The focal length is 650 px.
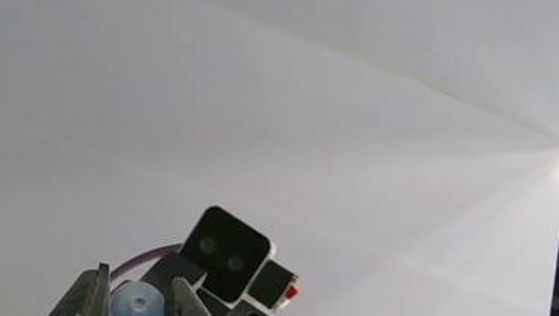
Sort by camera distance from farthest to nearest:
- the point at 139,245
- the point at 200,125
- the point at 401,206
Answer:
the point at 401,206
the point at 200,125
the point at 139,245

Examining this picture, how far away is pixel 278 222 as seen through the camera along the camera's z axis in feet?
2.737

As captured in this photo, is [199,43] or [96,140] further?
[199,43]

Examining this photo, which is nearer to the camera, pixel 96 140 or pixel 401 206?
pixel 96 140

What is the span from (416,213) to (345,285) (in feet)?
0.454

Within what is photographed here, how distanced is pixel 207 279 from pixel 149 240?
459 mm

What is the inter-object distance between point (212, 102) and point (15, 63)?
25.5cm

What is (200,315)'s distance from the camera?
0.363 feet

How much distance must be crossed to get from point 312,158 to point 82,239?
0.314 metres

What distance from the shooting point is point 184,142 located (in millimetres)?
820

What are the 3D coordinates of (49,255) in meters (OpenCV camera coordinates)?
(-0.275, 0.117, 0.736)

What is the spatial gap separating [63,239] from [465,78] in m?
0.559

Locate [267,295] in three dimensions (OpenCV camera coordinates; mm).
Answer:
(-7, 74, 348)

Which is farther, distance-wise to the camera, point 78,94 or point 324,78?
point 324,78

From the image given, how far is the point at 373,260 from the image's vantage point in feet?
2.834

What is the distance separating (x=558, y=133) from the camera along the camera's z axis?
40.17 inches

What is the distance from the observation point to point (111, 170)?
30.79 inches

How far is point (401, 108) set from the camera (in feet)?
3.022

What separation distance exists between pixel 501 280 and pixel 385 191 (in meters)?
0.196

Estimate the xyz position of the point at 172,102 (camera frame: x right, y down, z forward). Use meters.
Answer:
(-0.139, -0.072, 0.825)

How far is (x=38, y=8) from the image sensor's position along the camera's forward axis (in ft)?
2.599

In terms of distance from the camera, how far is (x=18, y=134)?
2.468 feet

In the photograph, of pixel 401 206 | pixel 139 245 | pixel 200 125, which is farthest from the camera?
pixel 401 206
